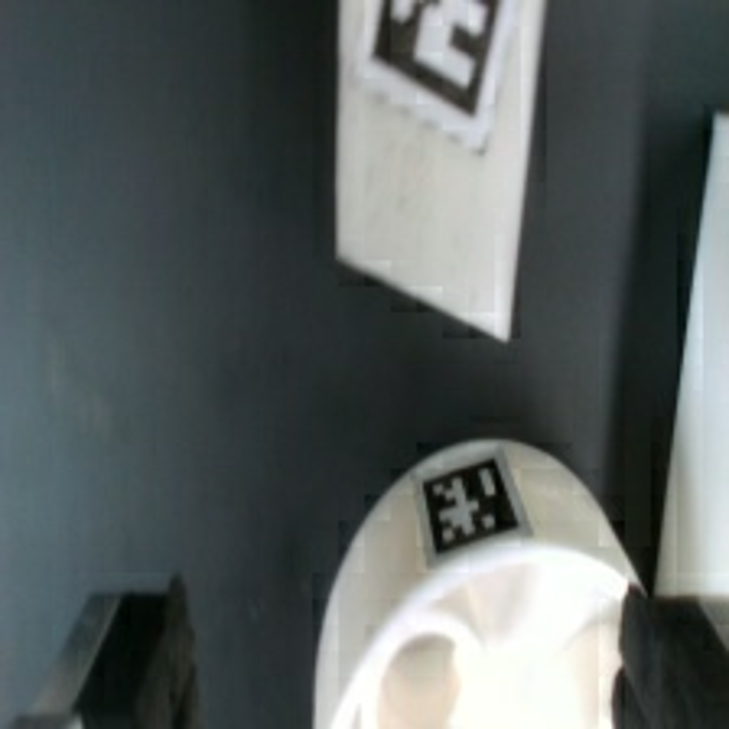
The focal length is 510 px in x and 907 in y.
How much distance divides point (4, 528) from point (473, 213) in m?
0.134

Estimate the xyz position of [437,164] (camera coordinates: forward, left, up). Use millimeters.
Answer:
(93, -12, 20)

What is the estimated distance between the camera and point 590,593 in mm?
142

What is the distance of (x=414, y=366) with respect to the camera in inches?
5.48

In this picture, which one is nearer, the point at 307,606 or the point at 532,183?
the point at 532,183

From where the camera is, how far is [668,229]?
13.7 centimetres

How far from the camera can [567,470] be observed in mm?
149

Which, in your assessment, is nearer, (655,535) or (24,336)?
(24,336)

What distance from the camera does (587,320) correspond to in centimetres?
14.0

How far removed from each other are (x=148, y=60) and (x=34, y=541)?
3.23 inches

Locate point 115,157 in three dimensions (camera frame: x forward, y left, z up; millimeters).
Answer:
(123, 60, 27)

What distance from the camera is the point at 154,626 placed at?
0.243 feet

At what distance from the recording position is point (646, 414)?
14.7cm

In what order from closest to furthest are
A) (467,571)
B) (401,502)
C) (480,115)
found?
(480,115), (467,571), (401,502)

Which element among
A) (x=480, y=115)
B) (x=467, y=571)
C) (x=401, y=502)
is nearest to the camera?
(x=480, y=115)

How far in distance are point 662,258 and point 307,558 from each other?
0.108 meters

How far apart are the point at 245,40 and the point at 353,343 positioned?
4.9 centimetres

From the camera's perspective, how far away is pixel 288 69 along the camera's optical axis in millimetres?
121

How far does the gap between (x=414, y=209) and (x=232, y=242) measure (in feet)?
0.181

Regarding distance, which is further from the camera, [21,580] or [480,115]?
[21,580]

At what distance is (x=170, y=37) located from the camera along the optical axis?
0.118 m

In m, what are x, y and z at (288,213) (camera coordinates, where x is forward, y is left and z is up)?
(0.128, 0.020, 0.020)

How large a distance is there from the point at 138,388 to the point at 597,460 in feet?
0.419
